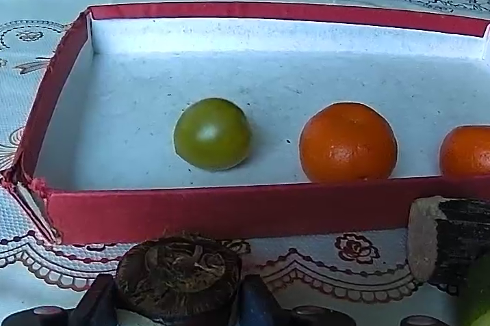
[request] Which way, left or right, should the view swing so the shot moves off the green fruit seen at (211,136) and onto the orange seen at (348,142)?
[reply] right
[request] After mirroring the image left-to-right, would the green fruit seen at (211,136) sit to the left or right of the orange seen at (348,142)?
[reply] right
